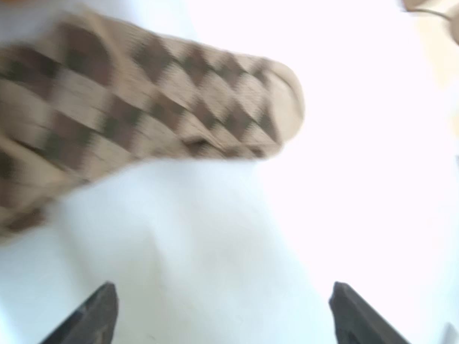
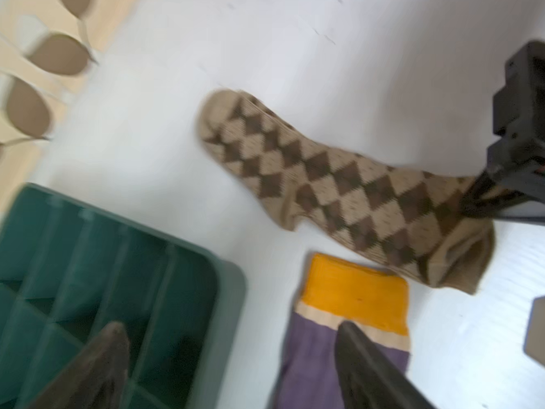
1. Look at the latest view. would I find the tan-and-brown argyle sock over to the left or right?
right
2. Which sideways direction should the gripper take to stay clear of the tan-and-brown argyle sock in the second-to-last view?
right
